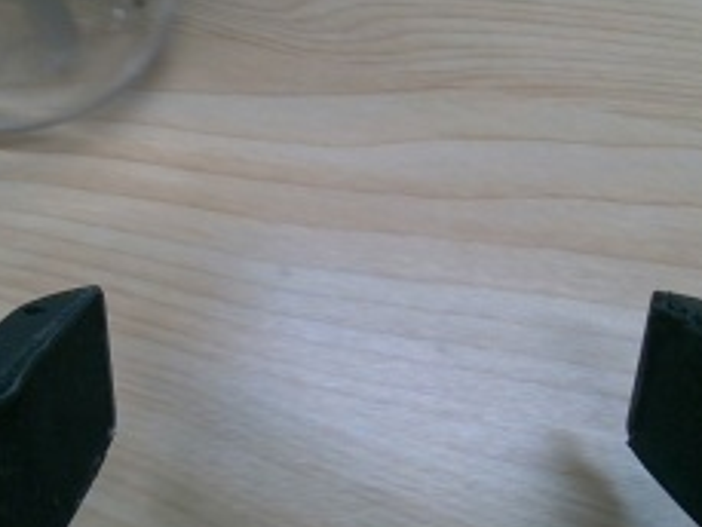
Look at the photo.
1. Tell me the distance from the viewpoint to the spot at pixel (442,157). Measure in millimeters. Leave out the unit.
147
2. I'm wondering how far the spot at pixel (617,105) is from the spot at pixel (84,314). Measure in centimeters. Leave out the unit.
12.5
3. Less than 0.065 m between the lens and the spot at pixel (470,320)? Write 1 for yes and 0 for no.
0
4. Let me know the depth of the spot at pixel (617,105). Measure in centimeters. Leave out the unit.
15.5
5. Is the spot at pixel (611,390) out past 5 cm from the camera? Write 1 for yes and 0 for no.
1
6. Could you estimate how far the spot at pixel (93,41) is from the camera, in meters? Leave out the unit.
0.170
